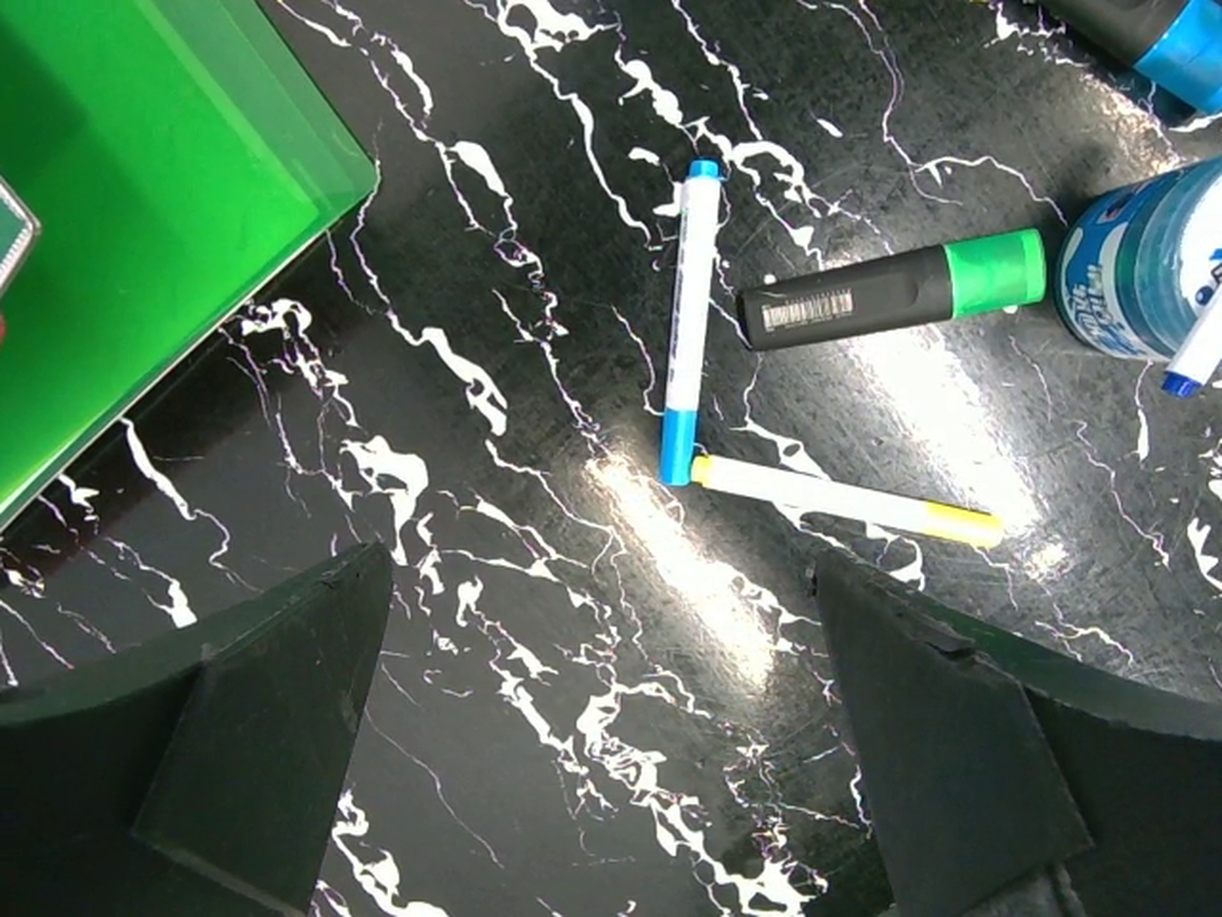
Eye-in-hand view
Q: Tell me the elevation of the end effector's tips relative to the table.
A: 15.8 centimeters
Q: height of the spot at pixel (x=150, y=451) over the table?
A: 0.0 centimeters
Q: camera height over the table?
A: 30.0 centimeters
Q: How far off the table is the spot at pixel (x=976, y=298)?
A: 1.5 centimeters
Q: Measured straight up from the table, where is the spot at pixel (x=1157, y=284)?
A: 6.2 centimeters
